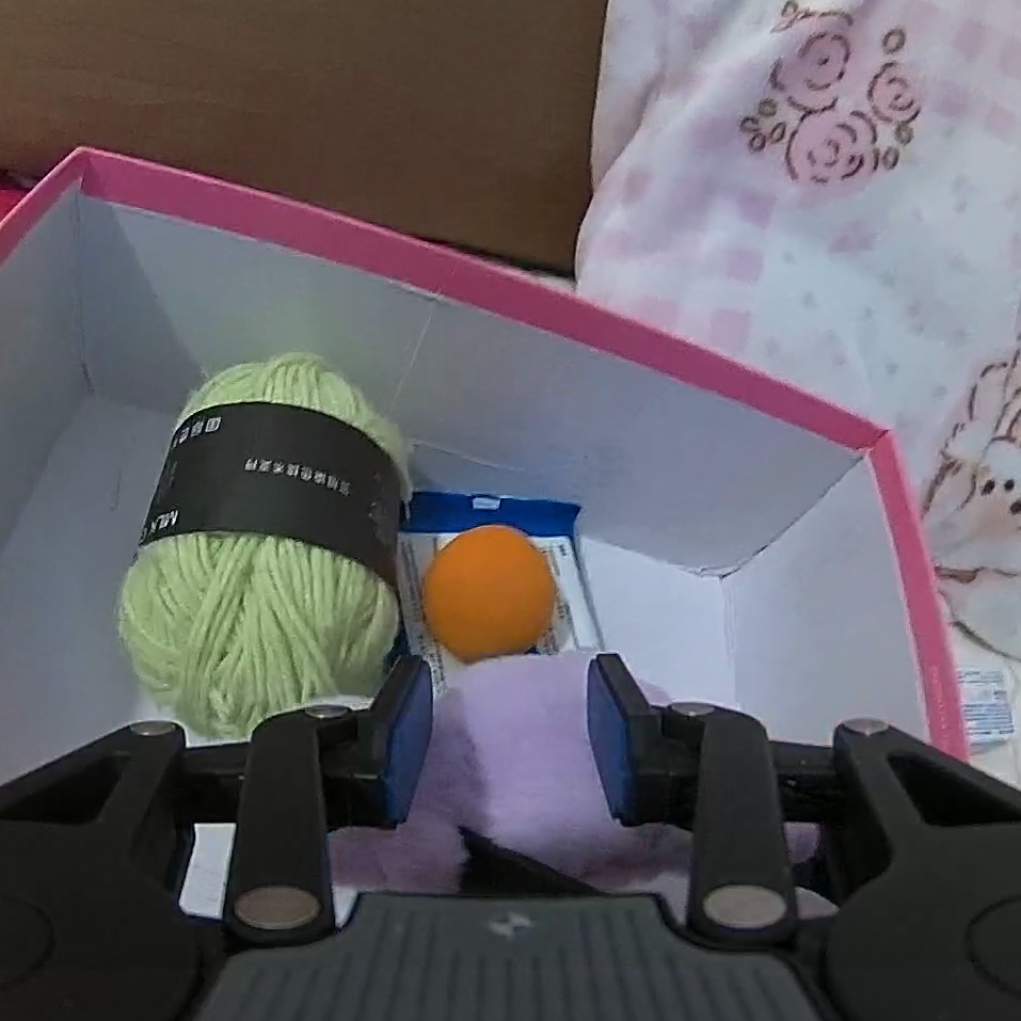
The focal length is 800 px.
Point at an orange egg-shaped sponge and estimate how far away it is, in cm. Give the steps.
Location: (487, 590)
Edge pixels: (422, 604), (553, 580)
Apparent size = √((553 - 422)² + (604 - 580)²) = 133 px
Actual size ≈ 3.9 cm
Depth = focal length · actual size / apparent size = 800 · 3.9 / 133 = 23.5 cm
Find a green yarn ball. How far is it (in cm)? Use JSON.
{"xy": [238, 629], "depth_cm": 18.6}
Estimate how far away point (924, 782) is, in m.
0.08
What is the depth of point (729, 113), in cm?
26.3
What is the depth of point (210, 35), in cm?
27.2
